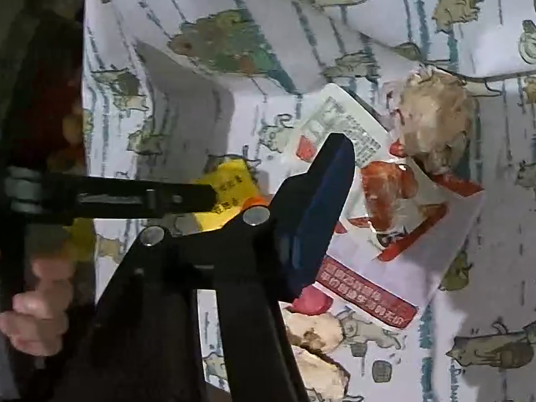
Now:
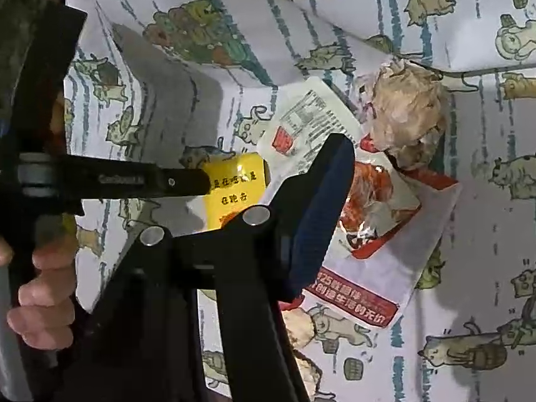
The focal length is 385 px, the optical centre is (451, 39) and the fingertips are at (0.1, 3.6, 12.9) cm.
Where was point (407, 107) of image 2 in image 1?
[435, 112]
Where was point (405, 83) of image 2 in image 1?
[432, 89]
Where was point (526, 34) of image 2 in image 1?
out of view
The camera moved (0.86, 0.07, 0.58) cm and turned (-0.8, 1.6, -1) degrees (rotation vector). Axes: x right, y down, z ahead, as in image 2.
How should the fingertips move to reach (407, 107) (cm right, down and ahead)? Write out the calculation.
Same point in image 1: (435, 112)
Lens distortion: small
With the camera's turn undone = (435, 112) rotated by (0.8, -1.6, 1) degrees = (423, 106)
Shift in x = 423 - 407 = 16 px
Pixels from centre = 423 - 451 = -28 px
Depth = (focal length * move right - pixels from centre * move ahead) / shift = (385 * 0.86 - (-28) * 0.58) / 16 = (331.1 - (-16.24)) / 16 = 347.34 / 16 = 21.7 cm
Right of the camera = (x - centre x) * depth / focal length = (407 - 451) * 21.7 / 385 = -2.5 cm
Down from the camera = (y - centre y) * depth / focal length = (107 - 39) * 21.7 / 385 = 3.8 cm
Offset = (right, down, depth) - fingertips = (-2.5, 3.8, 21.7) - (0.1, 3.6, 12.9) = (-2.6, 0.2, 8.8) cm
Is that point where the fingertips would close? no
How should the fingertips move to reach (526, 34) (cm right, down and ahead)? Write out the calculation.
Same point in image 1: out of view, so can't triangulate
Depth by eye ≈ 25.8 cm
Right of the camera = (x - centre x) * depth / focal length = (526 - 451) * 25.8 / 385 = 5.0 cm
Down from the camera = (y - centre y) * depth / focal length = (34 - 39) * 25.8 / 385 = -0.3 cm
Offset = (right, down, depth) - fingertips = (5.0, -0.3, 25.8) - (0.1, 3.6, 12.9) = (4.9, -3.9, 12.9) cm
Is that point where the fingertips would close? no
